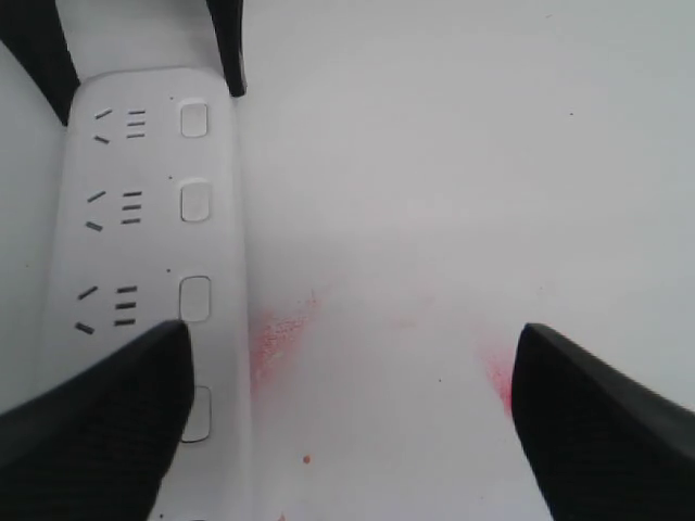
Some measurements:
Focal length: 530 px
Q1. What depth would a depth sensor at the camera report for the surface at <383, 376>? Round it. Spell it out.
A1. Twenty-two centimetres

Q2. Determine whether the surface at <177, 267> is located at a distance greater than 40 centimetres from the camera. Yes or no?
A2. No

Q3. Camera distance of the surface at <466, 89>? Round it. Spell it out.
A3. Twenty-eight centimetres

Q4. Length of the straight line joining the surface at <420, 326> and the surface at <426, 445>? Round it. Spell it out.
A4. Five centimetres

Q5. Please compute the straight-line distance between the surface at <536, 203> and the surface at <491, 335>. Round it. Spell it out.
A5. Seven centimetres

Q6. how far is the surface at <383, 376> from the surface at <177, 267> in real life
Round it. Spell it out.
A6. Nine centimetres

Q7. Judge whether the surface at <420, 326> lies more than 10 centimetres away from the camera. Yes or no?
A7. Yes

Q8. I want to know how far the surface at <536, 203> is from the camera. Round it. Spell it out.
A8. Twenty-six centimetres

